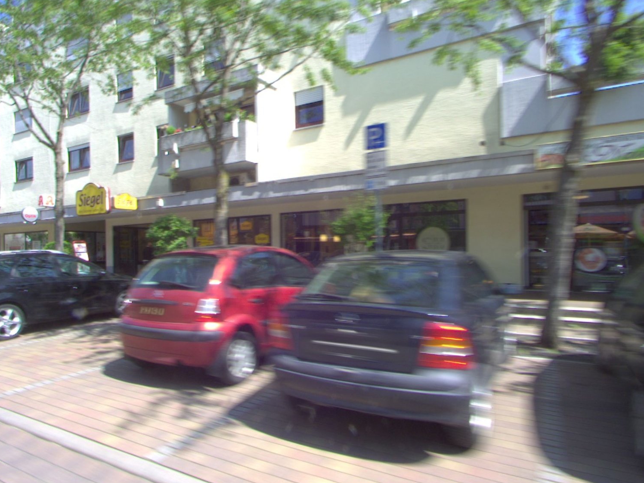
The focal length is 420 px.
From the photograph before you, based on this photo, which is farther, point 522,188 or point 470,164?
point 522,188

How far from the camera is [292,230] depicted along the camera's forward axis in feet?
66.5

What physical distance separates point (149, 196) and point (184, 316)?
15.1 meters

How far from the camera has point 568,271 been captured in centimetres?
610

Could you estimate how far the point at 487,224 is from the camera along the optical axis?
38.3 feet

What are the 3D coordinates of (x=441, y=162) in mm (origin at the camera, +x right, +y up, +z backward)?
(3346, 2125, -12212)

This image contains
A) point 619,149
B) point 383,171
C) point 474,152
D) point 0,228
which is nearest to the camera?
point 383,171

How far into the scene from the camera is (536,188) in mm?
11170

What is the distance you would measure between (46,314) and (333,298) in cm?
697

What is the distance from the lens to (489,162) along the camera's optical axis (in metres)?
9.68

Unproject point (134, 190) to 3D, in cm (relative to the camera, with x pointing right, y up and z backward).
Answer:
(-839, 219, -1841)

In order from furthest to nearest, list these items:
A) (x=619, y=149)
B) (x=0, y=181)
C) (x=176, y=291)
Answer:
1. (x=0, y=181)
2. (x=619, y=149)
3. (x=176, y=291)

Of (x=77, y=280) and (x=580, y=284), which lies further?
(x=580, y=284)

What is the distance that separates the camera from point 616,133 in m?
10.4

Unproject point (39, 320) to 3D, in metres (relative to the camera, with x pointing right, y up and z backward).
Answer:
(-5.30, -1.43, -7.56)

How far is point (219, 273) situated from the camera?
15.1 feet

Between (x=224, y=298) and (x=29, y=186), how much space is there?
943 inches

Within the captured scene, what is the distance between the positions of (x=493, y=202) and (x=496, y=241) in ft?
3.30

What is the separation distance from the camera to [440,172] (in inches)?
400

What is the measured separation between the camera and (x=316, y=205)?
46.3 ft

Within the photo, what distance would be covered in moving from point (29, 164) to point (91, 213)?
10447 millimetres

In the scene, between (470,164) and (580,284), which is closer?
(470,164)

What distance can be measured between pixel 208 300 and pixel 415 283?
213 cm
